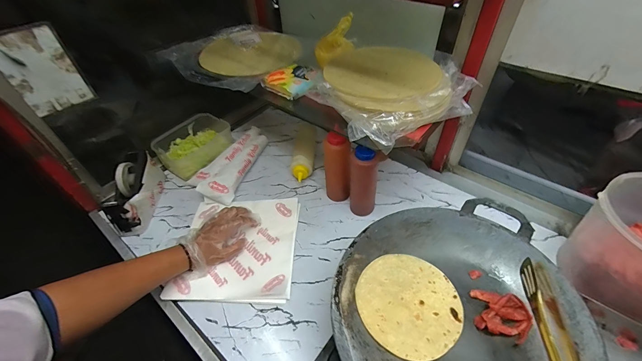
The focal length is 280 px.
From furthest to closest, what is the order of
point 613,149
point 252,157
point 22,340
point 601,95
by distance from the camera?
point 601,95, point 613,149, point 252,157, point 22,340

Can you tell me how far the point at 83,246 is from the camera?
721 millimetres

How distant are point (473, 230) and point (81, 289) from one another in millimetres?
617

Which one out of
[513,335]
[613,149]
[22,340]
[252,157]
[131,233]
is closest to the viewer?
[22,340]

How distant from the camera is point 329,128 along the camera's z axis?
1.893 ft

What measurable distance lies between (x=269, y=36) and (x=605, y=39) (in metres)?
0.705

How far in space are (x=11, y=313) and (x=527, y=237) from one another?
698 mm

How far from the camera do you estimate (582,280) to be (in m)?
0.513

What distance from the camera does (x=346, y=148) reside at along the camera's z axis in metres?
0.589

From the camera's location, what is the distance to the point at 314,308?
54.0cm

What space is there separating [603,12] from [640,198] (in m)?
0.352

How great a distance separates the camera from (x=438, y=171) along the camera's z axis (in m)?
0.777

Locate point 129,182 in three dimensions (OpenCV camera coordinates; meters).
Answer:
(-0.455, 0.005, 0.676)

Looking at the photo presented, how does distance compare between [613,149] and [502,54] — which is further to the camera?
[613,149]

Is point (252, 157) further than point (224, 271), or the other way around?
point (252, 157)

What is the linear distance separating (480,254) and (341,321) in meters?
0.248

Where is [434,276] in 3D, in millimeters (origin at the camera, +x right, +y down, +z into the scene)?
(175, 148, 437)

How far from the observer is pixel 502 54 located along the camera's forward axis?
53.2cm

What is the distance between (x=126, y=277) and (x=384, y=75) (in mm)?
562

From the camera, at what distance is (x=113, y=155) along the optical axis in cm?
78.4

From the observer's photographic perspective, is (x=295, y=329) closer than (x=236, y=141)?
Yes

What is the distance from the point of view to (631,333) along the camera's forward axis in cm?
44.1

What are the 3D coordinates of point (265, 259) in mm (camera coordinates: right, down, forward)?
(-120, 170, 609)
